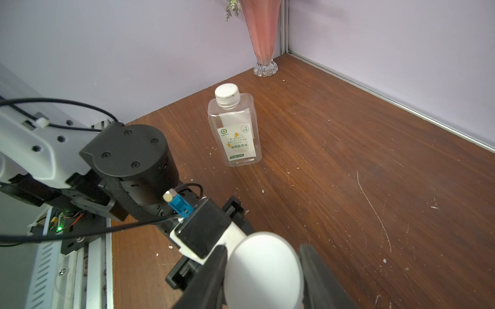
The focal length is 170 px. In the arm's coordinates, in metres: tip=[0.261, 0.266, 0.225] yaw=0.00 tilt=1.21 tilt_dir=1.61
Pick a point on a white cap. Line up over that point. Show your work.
White cap: pixel (227, 95)
Where the gripper would land: (257, 254)
Gap right in the picture ≈ -0.051 m
Gap up in the picture ≈ 0.226 m
Picture right, in the arm's axes = (cos(yaw), sin(yaw)) = (cos(0.00), sin(0.00)) = (1.000, 0.000)
Picture up, in the arm's axes = (-sin(yaw), cos(yaw)) = (0.000, 1.000)
Move = gap right × picture right + gap up × picture up = -0.051 × (1.000, 0.000) + 0.226 × (0.000, 1.000) = (-0.051, 0.226) m
Goal = tip + move = (0.261, 0.266) + (-0.051, 0.226) = (0.210, 0.492) m
Length of the move = √((-0.051)² + 0.226²) = 0.232 m
Already lined up (within 0.02 m)? 0.232 ≥ 0.02, so no
